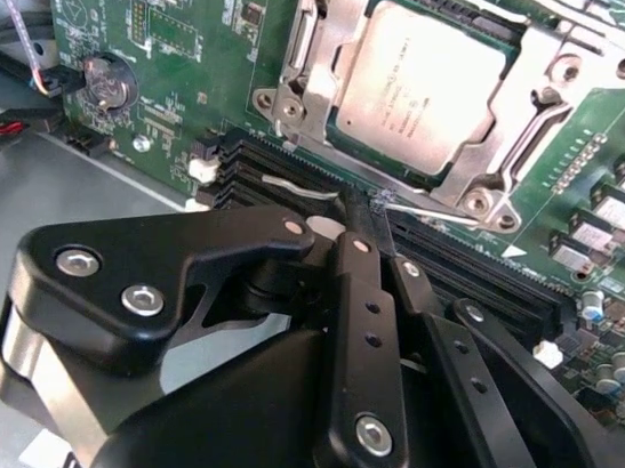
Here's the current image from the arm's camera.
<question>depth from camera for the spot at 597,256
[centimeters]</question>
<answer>14.5 centimeters</answer>
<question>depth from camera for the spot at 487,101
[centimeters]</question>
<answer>12.6 centimeters</answer>
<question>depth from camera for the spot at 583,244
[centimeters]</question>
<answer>14.1 centimeters</answer>
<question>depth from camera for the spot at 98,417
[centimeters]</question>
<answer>6.3 centimeters</answer>
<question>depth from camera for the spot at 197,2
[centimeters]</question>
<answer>15.3 centimeters</answer>
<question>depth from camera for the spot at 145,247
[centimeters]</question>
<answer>8.5 centimeters</answer>
